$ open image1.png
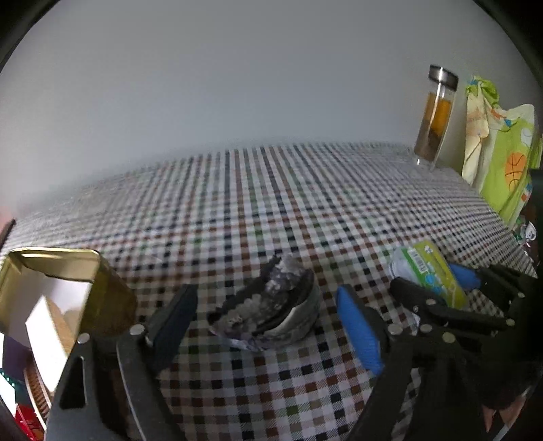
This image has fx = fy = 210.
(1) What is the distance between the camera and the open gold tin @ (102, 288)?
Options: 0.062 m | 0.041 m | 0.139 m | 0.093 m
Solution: 0.093 m
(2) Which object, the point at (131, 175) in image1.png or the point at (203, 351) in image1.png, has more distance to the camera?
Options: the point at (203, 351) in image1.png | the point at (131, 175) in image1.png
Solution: the point at (131, 175) in image1.png
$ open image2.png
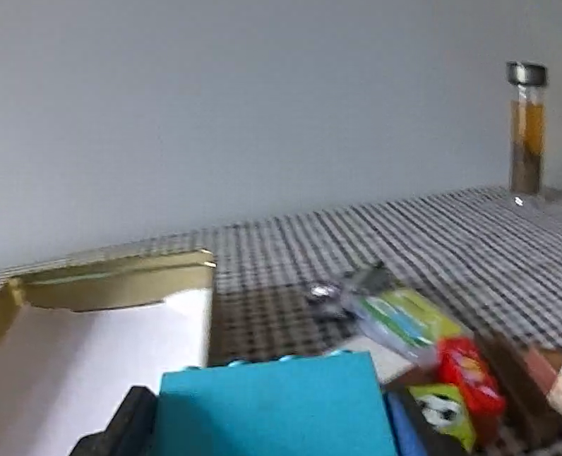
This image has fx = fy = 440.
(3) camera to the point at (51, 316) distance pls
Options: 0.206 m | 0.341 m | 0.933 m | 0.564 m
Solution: 0.341 m
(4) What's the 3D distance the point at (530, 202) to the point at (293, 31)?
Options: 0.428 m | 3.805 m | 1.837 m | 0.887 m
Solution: 0.428 m
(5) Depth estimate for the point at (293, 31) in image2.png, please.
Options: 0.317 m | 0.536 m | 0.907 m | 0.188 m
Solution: 0.536 m
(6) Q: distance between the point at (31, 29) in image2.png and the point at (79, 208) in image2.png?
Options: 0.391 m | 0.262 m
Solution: 0.262 m
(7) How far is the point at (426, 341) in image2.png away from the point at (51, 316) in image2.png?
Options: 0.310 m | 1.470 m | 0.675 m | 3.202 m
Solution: 0.310 m
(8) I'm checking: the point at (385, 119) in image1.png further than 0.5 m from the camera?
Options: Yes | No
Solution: No
